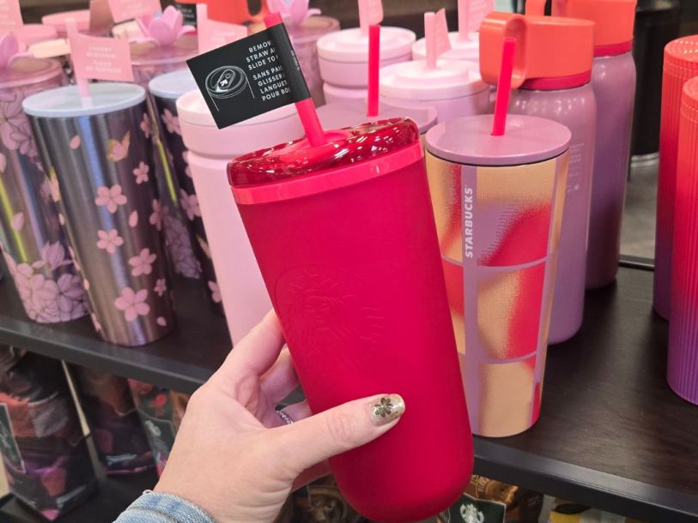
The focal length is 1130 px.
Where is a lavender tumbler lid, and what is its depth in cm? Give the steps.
Pixel: (498, 148)
Edge pixels: (426, 141), (570, 140)
Size in pixels = √((570 − 426)² + (141 − 140)²) = 144 px
Physical size ≈ 9.0 cm
Depth = focal length × physical size / size in pixels = 1130 × 9.0 / 144 = 70.6 cm
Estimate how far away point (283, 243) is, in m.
0.59
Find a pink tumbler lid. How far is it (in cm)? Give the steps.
Pixel: (324, 161)
Edge pixels: (232, 185), (417, 139)
Size in pixels = √((417 − 232)² + (185 − 139)²) = 191 px
Physical size ≈ 9.8 cm
Depth = focal length × physical size / size in pixels = 1130 × 9.8 / 191 = 58.0 cm
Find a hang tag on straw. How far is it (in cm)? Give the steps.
Pixel: (256, 79)
Edge pixels: (189, 60), (314, 105)
Size in pixels = √((314 − 189)² + (105 − 60)²) = 133 px
Physical size ≈ 6.9 cm
Depth = focal length × physical size / size in pixels = 1130 × 6.9 / 133 = 58.6 cm
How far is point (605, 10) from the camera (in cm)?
83.7
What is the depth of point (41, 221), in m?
0.97
